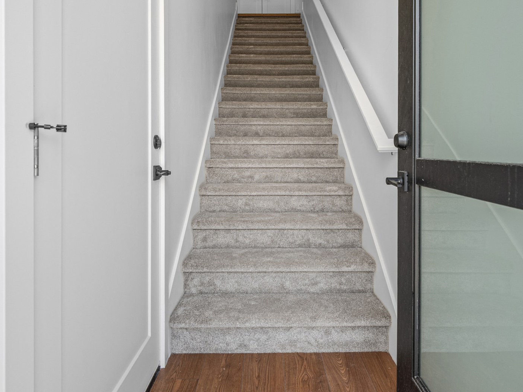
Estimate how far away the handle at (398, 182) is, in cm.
111.2
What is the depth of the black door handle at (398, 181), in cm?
111.2
